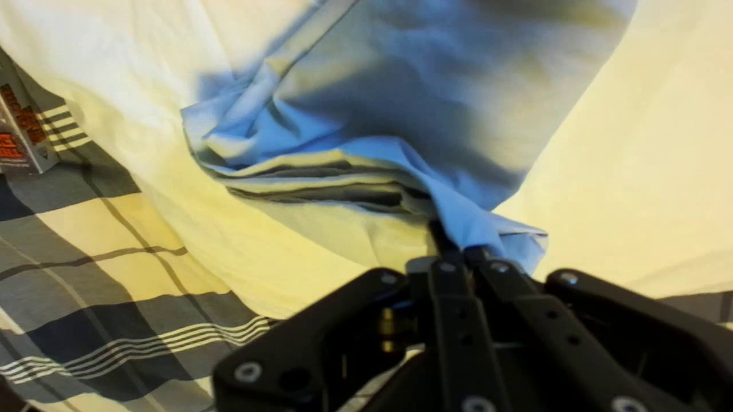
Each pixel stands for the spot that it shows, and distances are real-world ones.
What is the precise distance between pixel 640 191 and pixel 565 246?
62 mm

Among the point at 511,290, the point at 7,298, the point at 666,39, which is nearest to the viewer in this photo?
the point at 511,290

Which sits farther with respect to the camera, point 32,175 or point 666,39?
point 32,175

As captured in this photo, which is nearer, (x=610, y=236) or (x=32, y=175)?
(x=610, y=236)

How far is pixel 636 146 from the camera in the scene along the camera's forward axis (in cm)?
25.4

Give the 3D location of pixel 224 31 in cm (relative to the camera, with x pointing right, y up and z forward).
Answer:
(-9.1, 11.1, 26.4)

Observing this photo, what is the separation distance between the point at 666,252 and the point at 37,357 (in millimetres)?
732

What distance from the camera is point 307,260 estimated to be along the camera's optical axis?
1.121 ft

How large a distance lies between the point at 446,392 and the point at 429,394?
0.011 m

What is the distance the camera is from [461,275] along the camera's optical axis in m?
0.123

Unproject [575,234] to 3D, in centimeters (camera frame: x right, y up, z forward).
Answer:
(14.8, -1.9, 30.3)

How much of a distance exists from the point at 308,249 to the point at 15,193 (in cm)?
31.6

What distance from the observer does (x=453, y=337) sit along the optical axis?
0.291ft

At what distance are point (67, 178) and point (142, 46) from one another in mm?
219

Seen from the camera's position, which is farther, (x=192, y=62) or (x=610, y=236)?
(x=610, y=236)

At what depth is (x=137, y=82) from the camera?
280 mm

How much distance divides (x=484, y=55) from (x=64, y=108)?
0.366m

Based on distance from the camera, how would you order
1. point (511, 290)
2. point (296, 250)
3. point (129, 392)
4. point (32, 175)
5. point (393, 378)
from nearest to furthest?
point (393, 378), point (511, 290), point (296, 250), point (32, 175), point (129, 392)

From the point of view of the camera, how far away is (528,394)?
8.1 centimetres

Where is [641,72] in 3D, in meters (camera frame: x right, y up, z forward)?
(0.145, 0.072, 0.224)

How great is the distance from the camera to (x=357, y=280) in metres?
0.119

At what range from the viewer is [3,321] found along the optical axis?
1.736ft

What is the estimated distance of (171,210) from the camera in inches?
14.02
